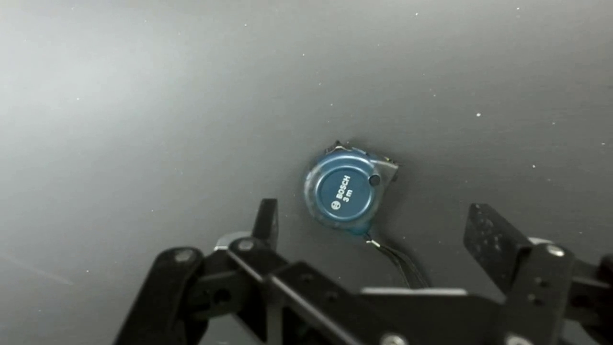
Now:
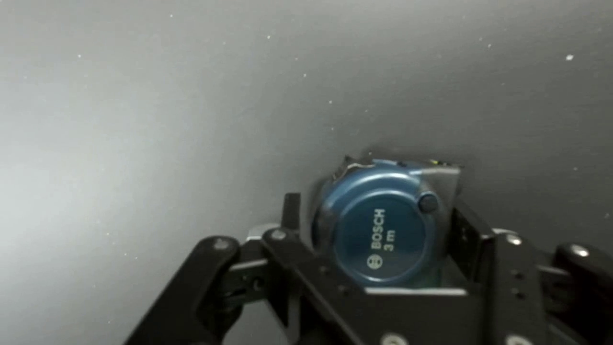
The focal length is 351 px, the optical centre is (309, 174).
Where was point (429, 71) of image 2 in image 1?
[398, 101]
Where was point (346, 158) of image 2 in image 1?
[337, 141]
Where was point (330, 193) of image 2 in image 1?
[321, 160]
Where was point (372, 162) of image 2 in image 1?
[351, 148]
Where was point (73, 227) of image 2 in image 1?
[147, 143]
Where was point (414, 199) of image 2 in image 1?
[368, 176]
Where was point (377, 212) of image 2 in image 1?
[345, 177]
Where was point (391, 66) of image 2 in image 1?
[376, 92]
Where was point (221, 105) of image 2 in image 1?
[265, 89]
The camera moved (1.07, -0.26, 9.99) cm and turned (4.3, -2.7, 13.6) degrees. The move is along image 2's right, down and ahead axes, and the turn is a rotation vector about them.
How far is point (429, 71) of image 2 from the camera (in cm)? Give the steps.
Same point in image 1: (398, 101)
Lens distortion: small
Without the rotation = (398, 101) rotated by (-4.3, 2.7, -13.6) degrees = (398, 107)
Shift in y = 107 − 71 = 36 px
Pixels from centre = 107 − 174 = -67 px
Depth = (focal length × move down − pixels from centre × move ahead) ÷ shift = (351 × (-0.26) − (-67) × 9.99) ÷ 36 = (-91.26 − (-669.33)) ÷ 36 = 578.07 ÷ 36 = 16.1 cm
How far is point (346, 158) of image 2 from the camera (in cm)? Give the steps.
Same point in image 1: (337, 141)
Lens distortion: small
Without the rotation = (337, 141) rotated by (-4.3, 2.7, -13.6) degrees = (348, 160)
Shift in x = 348 − 346 = 2 px, too small to triangulate
Depth ≈ 16.7 cm
